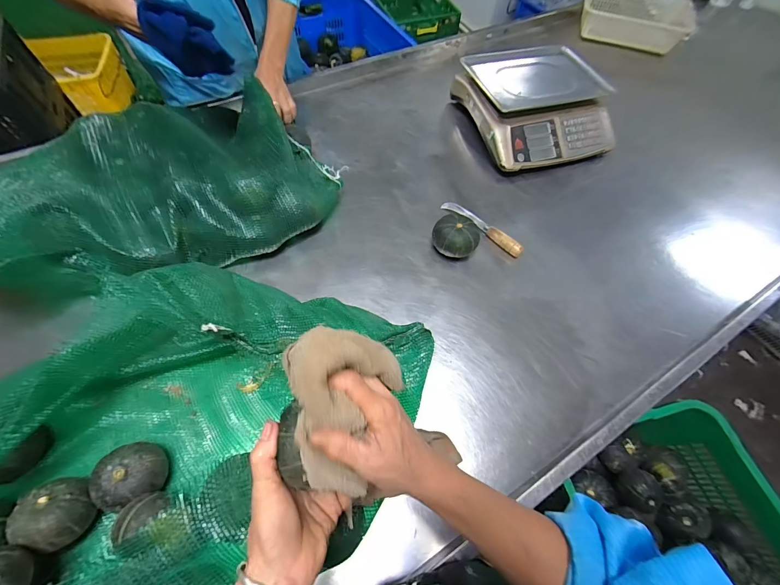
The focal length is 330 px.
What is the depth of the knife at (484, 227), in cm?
73.3
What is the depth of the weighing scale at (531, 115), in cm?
88.7
